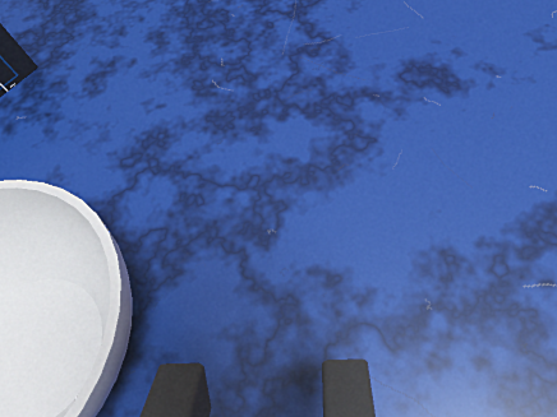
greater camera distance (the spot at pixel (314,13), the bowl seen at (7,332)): the spot at pixel (314,13)
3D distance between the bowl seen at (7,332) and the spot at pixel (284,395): 103mm
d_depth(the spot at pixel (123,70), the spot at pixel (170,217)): 43mm
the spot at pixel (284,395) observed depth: 154mm
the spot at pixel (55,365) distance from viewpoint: 168mm
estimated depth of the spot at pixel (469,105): 193mm
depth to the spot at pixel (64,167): 212mm
